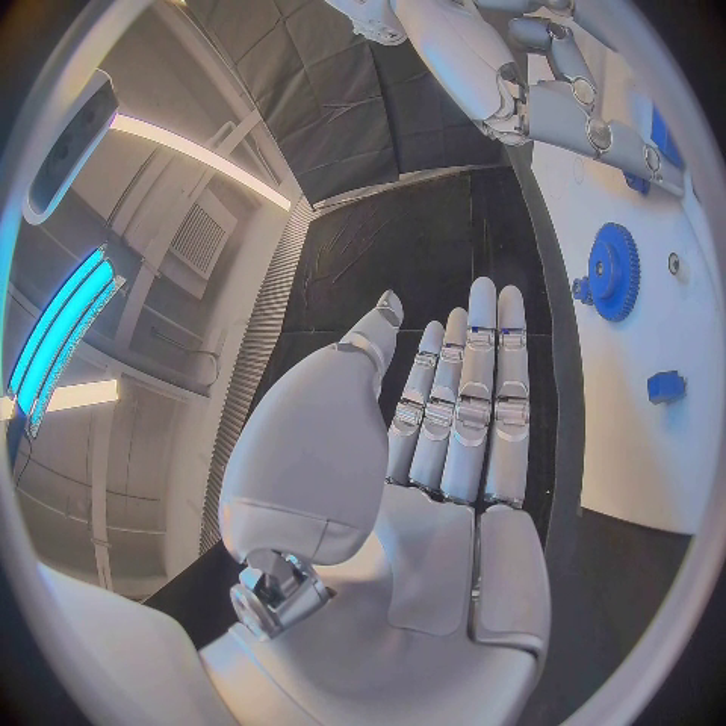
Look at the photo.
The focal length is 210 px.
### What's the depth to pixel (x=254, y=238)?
approx. 1602 millimetres

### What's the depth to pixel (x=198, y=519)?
approx. 976 millimetres

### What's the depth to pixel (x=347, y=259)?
approx. 989 millimetres

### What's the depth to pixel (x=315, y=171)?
approx. 1021 millimetres

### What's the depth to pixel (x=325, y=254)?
approx. 1101 millimetres

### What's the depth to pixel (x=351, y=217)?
approx. 1084 millimetres

